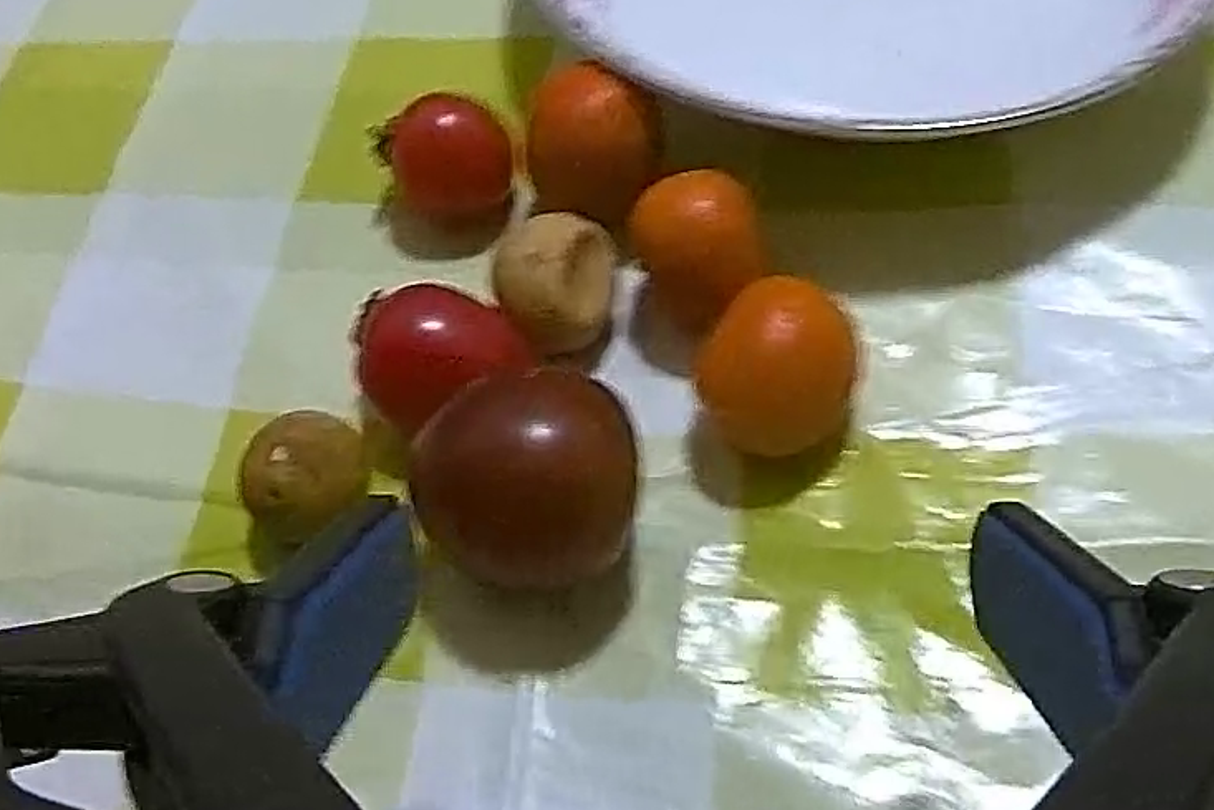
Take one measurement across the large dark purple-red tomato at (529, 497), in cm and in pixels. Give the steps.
Actual span ≈ 3.9 cm
Edges: (501, 370), (550, 591)
Span in pixels = √((550 − 501)² + (591 − 370)²) = 226 px
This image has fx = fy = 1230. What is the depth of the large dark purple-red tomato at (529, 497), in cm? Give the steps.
Distance = focal length × actual span / span in pixels = 1230 × 3.9 / 226 = 21.2 cm
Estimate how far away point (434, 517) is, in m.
0.209
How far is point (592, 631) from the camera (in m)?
0.216
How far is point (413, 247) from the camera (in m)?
0.276
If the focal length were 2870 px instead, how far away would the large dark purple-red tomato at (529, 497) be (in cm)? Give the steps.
Distance = focal length × actual span / span in pixels = 2870 × 3.9 / 226 = 49.5 cm
